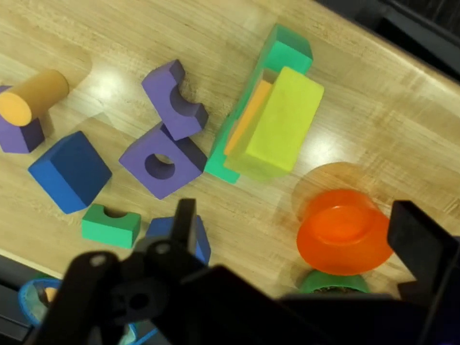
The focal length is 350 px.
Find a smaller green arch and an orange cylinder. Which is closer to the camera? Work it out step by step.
Smaller green arch: at (112, 230), depth ≈ 50.5 cm
Orange cylinder: at (34, 96), depth ≈ 37.3 cm
Compare the depths: 37.3 < 50.5
Answer: orange cylinder
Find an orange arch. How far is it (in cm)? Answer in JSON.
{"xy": [248, 117], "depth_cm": 29.4}
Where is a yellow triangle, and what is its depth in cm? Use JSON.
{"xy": [287, 123], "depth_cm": 26.6}
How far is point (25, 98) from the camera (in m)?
0.36
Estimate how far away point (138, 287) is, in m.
0.11
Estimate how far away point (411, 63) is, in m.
0.36
